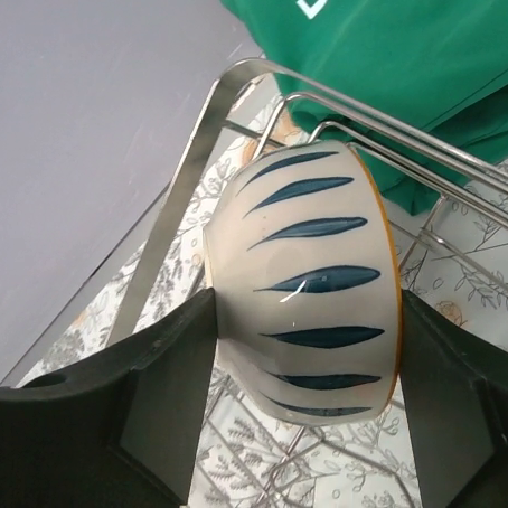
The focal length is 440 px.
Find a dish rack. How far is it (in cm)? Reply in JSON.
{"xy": [242, 74], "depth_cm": 17.6}
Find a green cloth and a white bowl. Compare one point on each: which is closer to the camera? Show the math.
Green cloth: at (479, 59), depth ≈ 16.3 cm
White bowl: at (302, 267), depth ≈ 12.4 cm
Comparison: 12.4 < 16.3
Answer: white bowl
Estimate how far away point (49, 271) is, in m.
0.404
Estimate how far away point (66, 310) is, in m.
0.451
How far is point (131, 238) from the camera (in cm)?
39.4
